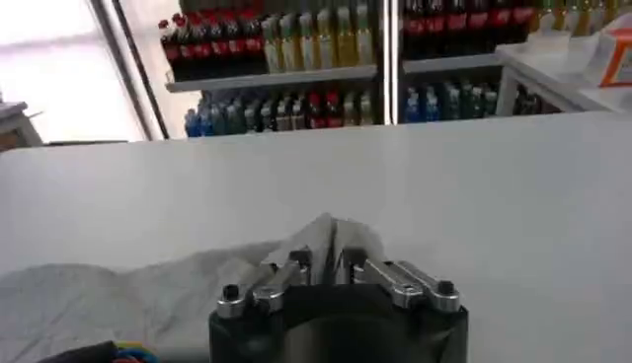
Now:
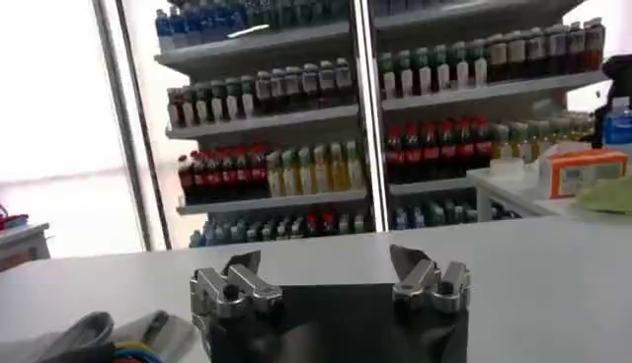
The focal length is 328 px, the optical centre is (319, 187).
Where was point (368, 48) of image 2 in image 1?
out of view
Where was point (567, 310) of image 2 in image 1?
[615, 238]
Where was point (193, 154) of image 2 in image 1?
[175, 19]
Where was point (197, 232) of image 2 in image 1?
[191, 111]
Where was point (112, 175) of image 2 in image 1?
[90, 44]
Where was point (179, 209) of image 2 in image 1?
[168, 86]
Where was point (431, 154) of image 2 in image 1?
[456, 23]
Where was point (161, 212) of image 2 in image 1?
[148, 88]
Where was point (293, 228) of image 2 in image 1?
[295, 108]
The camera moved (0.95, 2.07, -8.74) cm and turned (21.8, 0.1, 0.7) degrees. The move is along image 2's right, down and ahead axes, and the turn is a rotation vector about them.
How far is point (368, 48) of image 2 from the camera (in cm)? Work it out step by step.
Match in image 1: out of view, so can't triangulate
Depth by eye ≈ 120.4 cm
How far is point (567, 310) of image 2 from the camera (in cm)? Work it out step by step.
Match in image 1: (615, 238)
Lens distortion: small
With the camera's turn undone = (615, 238) rotated by (-21.8, -0.1, -0.7) degrees = (658, 377)
Shift in x = 658 - 567 = 91 px
Pixels from centre = 658 - 319 = 339 px
Depth = (focal length · move right - pixels from centre · move ahead) / shift = (328 · 0.95 - 339 · (-8.74)) / 91 = (311.6 - (-2962.86)) / 91 = 3274.46 / 91 = 36.0 cm
